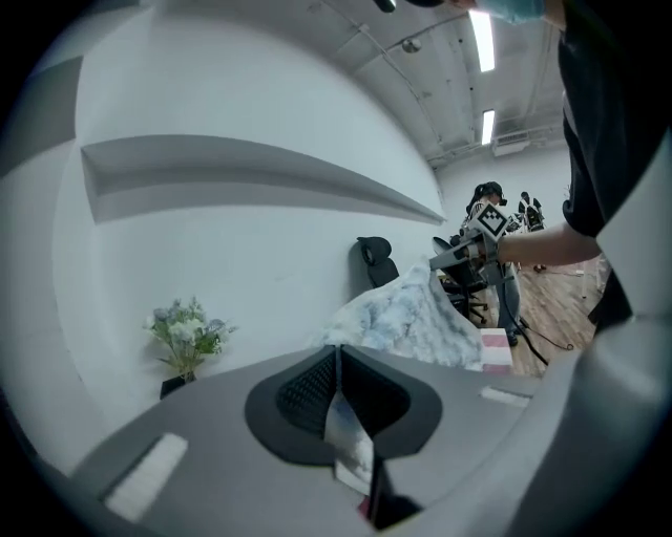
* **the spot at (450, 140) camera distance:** 2.5m.
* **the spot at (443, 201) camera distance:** 3.7m.
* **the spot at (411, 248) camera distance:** 1.6m.
